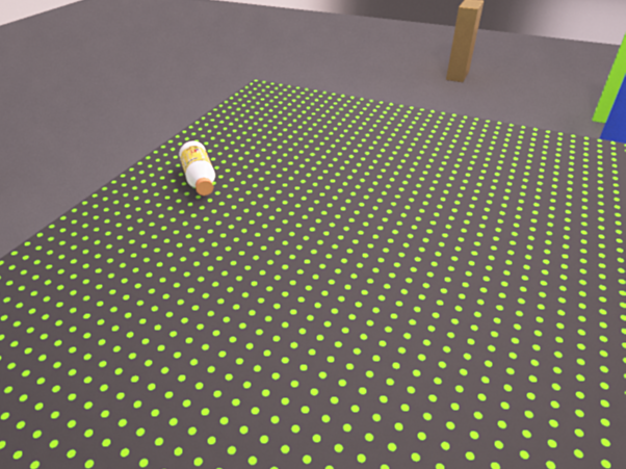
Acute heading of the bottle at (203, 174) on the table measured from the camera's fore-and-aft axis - 21 deg
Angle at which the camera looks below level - 39 deg
